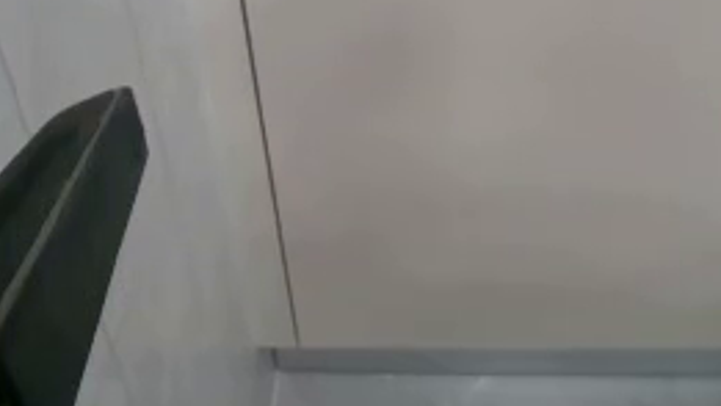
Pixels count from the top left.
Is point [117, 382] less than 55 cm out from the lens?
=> Yes.
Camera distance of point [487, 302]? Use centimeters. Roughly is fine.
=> 72 cm.
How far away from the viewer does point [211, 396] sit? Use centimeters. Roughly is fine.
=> 60 cm.
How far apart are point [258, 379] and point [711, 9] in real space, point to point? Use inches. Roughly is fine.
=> 18 in.
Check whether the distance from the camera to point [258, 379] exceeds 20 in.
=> Yes.
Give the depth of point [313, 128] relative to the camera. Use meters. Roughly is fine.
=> 0.59 m.
